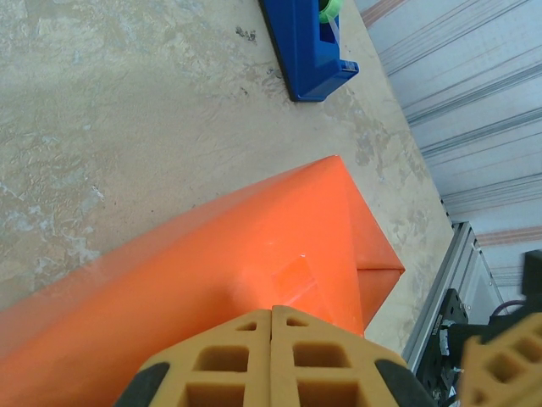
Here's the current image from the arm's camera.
Point <463, 331> is more remote from the camera than point <363, 357> by 15.7 in.
distance from point <463, 331> to point <164, 175> is roughly 18.1 in
Point <176, 359> appears at a camera distance of 2.6 in.
The camera is separated from point <351, 316> by 4.9 in.
The camera's distance to point <164, 175> comes out to 10.2 in.
The distance separating point <237, 19> and point <176, 359> is roughly 14.6 in.
Point <237, 19> has a depth from the camera of 14.1 in.
The distance from the camera to point <264, 78> is 14.4 in.
